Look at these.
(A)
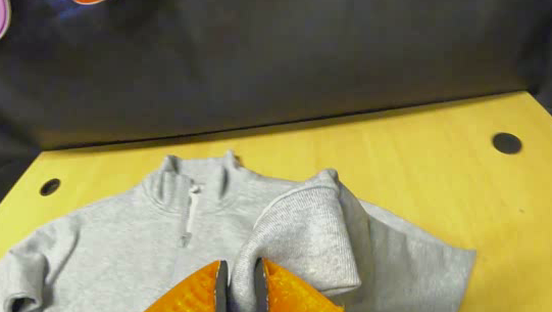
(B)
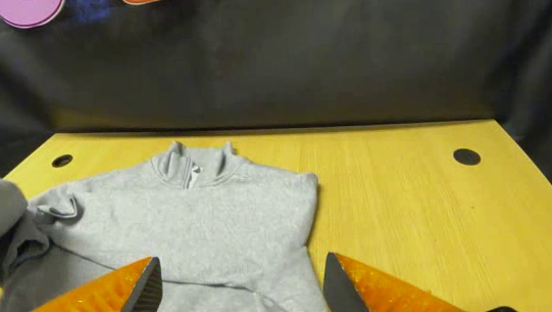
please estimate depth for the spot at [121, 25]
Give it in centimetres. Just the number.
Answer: 53.2
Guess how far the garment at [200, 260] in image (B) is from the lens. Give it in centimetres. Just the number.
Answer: 38.1
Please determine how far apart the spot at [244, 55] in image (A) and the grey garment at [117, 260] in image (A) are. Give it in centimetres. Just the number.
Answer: 38.9
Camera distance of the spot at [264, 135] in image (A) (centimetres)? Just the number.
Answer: 58.6
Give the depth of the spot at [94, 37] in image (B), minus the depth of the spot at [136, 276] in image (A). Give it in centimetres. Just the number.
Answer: 16.4
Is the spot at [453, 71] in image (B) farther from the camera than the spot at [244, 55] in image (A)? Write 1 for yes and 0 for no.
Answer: 1
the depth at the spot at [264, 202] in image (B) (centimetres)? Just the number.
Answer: 48.2
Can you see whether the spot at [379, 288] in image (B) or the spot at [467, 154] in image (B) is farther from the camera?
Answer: spot at [467, 154] in image (B)
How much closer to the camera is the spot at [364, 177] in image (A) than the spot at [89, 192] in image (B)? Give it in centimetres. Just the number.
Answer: 7.5
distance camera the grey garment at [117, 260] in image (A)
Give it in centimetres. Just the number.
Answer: 40.3
